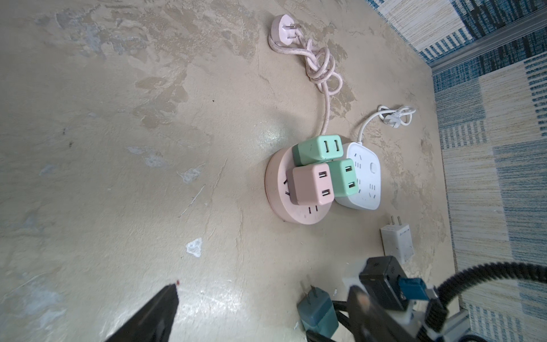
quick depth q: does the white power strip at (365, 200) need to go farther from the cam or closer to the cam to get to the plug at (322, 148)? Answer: Closer
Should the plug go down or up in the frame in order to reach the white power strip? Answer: Down
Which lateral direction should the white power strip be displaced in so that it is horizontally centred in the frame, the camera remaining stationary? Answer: Left
